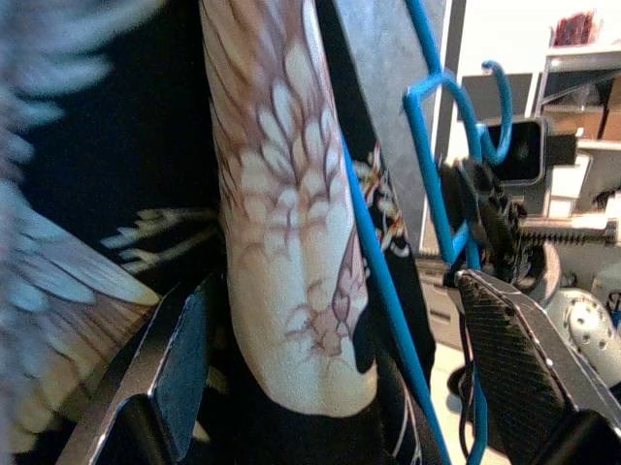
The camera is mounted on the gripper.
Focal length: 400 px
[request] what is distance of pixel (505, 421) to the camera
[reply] 3 in
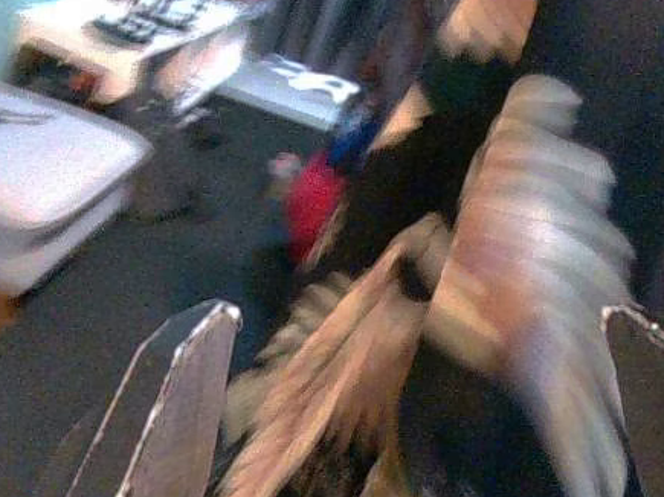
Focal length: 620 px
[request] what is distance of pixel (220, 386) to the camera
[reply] 4 in
